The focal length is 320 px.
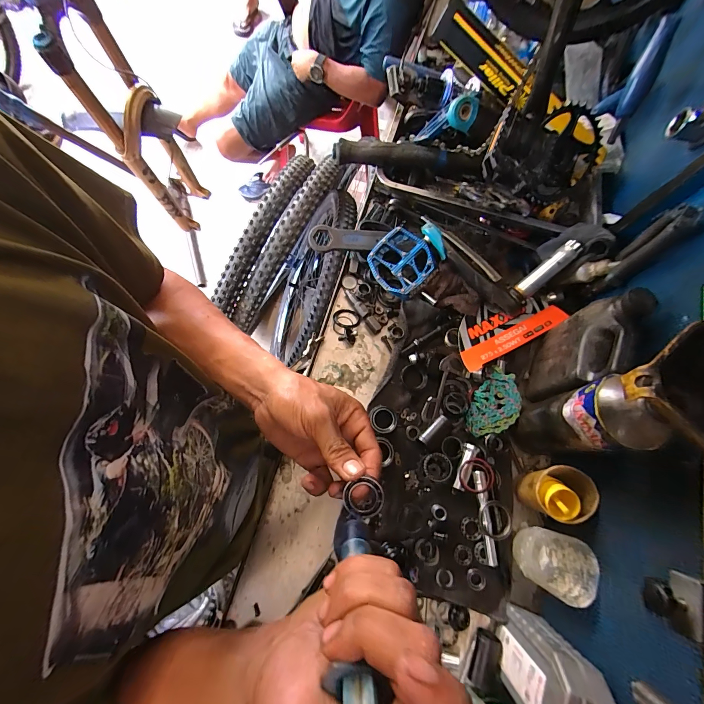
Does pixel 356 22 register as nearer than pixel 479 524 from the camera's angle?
No

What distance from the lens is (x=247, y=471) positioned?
0.412 metres

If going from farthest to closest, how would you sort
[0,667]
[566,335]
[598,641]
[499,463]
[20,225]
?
[499,463] > [566,335] > [598,641] > [20,225] > [0,667]

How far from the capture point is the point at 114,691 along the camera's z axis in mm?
248

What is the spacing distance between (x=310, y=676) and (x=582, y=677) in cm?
35.5

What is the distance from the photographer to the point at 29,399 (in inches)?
6.62

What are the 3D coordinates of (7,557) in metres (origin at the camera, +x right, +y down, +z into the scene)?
(-0.156, 0.093, 0.147)

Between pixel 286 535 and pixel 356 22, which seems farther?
pixel 356 22

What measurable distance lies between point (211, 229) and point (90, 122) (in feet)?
4.624

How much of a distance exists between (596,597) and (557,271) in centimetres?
44.7

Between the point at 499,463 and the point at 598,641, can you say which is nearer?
the point at 598,641

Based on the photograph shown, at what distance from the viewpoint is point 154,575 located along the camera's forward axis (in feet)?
0.809

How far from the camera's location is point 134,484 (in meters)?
0.229

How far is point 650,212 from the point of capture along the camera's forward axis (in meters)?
0.452

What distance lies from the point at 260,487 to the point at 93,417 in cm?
28.4

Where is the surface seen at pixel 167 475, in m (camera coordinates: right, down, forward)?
(-0.150, 0.101, 0.265)

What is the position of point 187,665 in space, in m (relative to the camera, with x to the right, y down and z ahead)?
(-0.118, 0.225, 0.233)

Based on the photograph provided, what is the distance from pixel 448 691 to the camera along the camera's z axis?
0.393 feet

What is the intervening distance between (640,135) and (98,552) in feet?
2.863

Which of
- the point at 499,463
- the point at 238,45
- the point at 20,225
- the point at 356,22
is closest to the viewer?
the point at 20,225

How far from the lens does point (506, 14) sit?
358 millimetres

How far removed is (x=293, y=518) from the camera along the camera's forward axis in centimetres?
48.5

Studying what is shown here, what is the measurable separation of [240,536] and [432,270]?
0.484 meters
